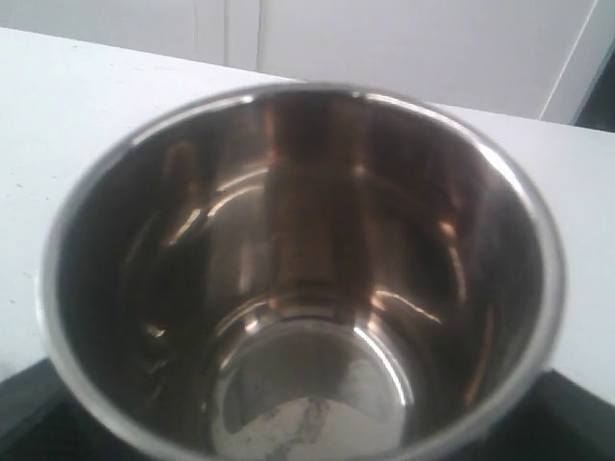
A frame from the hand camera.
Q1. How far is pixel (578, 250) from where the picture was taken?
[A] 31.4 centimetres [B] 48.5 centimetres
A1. [A] 31.4 centimetres

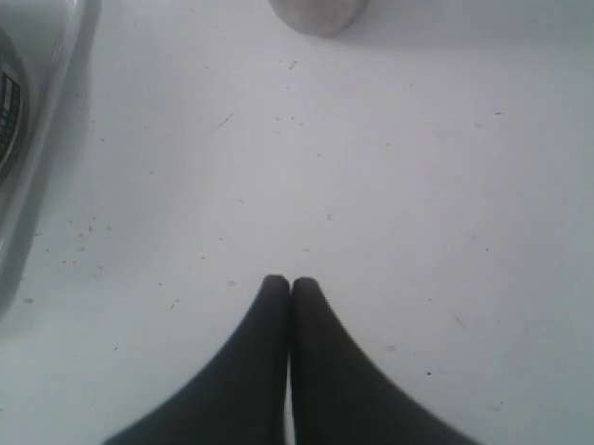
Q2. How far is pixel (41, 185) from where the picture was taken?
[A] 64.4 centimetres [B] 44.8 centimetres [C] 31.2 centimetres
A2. [C] 31.2 centimetres

